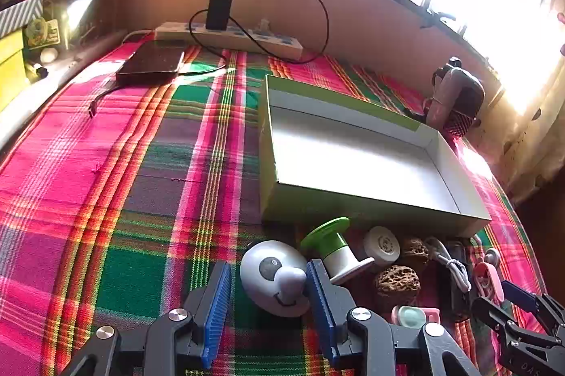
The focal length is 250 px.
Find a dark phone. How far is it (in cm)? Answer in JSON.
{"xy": [153, 62], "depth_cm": 24.3}
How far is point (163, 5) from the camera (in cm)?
36.0
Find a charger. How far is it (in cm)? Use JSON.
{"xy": [219, 12], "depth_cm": 31.8}
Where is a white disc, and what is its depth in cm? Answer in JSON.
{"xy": [383, 246], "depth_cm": 14.5}
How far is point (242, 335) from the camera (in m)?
0.113
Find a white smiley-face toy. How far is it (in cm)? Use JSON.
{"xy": [274, 280], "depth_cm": 11.3}
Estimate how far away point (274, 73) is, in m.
0.307
